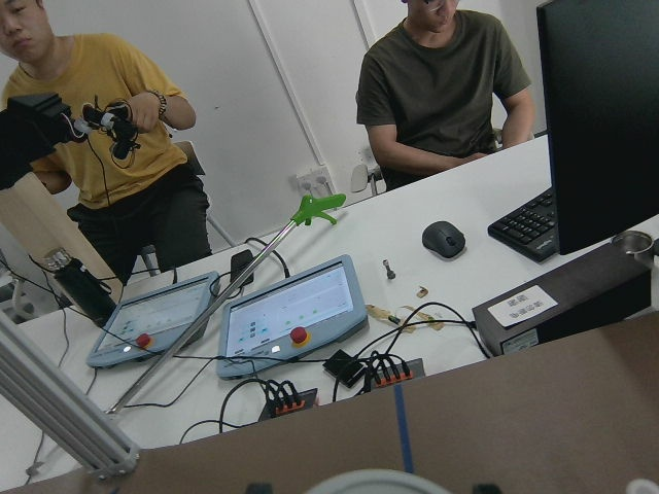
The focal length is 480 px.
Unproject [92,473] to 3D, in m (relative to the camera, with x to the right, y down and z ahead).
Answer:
(-0.324, 0.311, 0.644)

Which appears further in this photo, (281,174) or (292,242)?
(281,174)

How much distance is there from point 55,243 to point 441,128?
111.3 cm

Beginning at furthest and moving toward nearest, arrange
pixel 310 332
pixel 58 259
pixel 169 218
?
pixel 169 218
pixel 58 259
pixel 310 332

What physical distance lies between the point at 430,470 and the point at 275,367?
0.410 metres

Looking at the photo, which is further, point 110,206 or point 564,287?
point 110,206

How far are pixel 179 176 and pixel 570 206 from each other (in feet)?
4.387

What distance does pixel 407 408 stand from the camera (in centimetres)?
56.5

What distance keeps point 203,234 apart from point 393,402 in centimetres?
109.7

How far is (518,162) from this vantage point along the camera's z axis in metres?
1.093

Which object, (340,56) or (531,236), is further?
(340,56)

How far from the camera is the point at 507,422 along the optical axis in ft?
1.655

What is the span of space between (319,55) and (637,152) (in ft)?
6.115

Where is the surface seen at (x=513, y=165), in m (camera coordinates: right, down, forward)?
(0.417, -0.184, 1.089)

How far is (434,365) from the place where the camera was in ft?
2.395

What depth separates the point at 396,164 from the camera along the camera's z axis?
4.876 ft

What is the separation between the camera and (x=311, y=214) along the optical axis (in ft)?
3.685

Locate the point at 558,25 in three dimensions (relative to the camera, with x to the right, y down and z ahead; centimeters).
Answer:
(21.6, -20.9, 45.1)

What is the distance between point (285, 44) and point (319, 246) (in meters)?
1.390

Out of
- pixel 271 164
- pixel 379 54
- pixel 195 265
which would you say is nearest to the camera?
pixel 195 265

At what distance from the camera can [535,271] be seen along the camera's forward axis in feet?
2.647

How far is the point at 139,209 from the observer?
61.48 inches

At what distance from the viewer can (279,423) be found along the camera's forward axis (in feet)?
2.032
